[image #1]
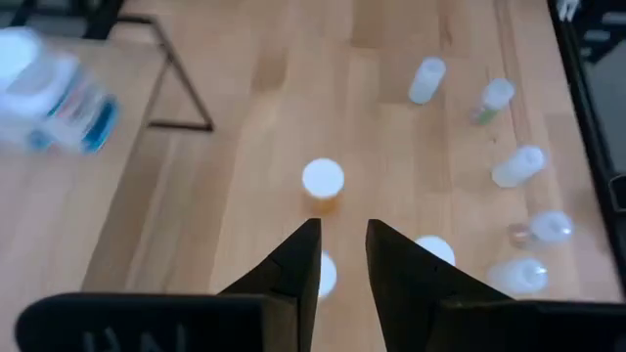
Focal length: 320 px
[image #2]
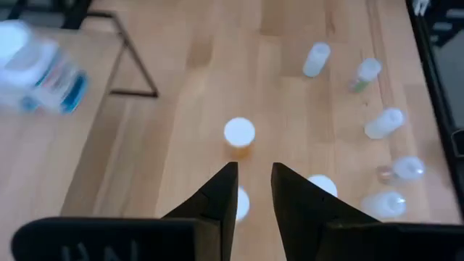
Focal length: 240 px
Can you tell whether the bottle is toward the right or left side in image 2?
Right
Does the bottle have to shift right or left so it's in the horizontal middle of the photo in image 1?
Left
